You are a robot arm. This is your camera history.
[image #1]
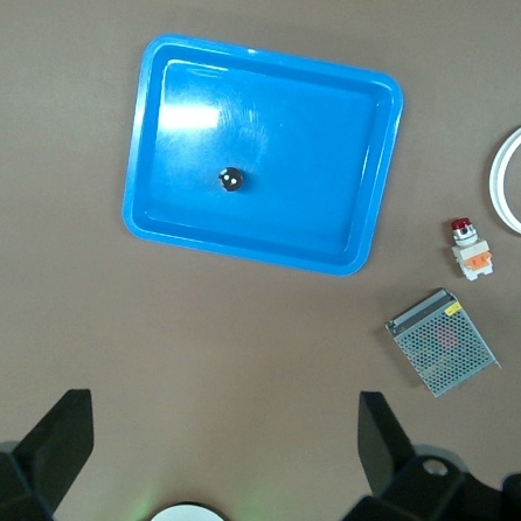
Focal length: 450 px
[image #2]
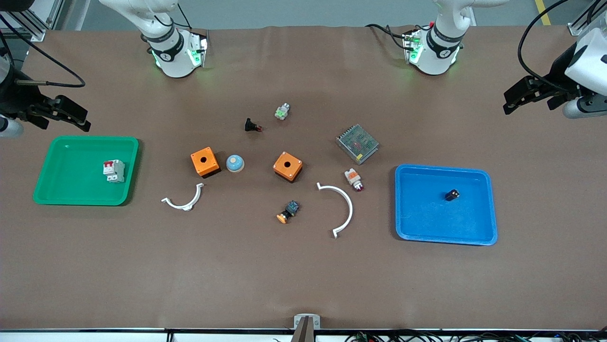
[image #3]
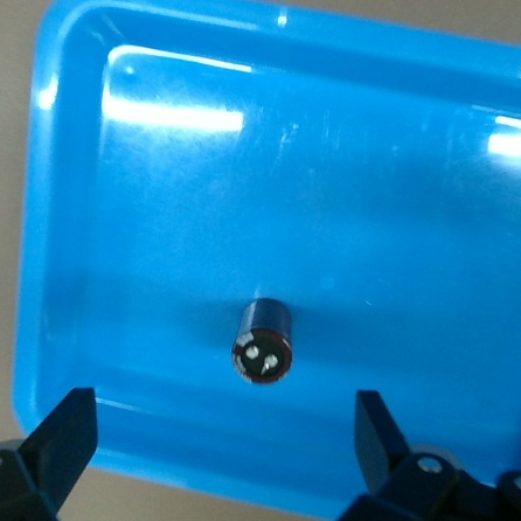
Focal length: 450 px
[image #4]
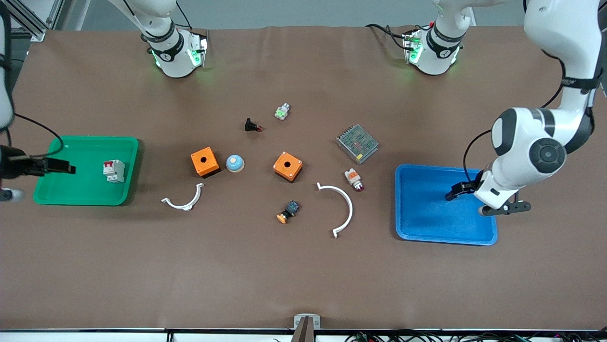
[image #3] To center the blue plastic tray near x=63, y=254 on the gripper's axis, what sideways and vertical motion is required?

That's 9.6 cm to the left and 5.0 cm up.

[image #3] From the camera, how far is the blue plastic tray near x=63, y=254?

About 25.2 cm from the camera.

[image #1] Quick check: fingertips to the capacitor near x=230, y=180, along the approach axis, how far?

About 41.6 cm.

